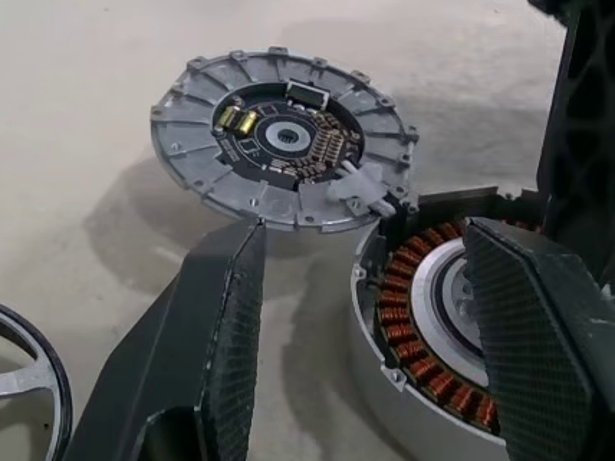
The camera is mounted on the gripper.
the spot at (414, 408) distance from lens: 5.1 in.
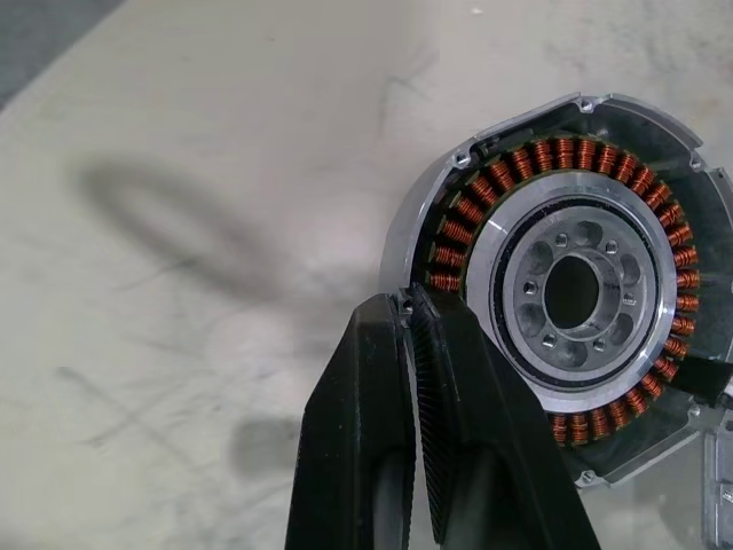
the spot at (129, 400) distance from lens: 4.5 in.
